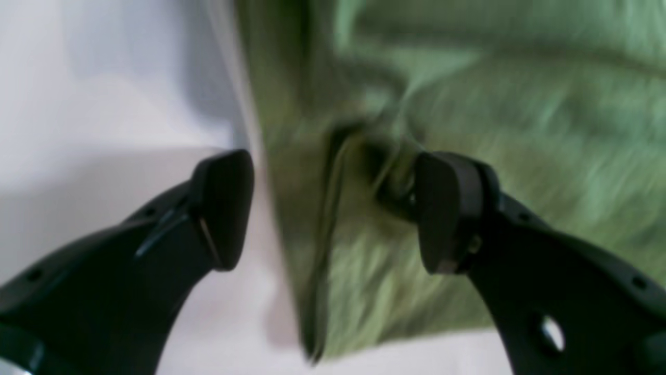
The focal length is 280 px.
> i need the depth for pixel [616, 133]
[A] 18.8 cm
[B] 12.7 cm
B
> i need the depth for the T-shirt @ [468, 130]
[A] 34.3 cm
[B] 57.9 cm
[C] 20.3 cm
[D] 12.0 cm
D
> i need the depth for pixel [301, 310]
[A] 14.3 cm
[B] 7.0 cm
A
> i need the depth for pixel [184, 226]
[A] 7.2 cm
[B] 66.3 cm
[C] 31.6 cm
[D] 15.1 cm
A
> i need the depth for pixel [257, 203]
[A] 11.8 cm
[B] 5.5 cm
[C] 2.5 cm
A
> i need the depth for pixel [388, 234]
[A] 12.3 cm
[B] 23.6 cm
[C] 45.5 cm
A
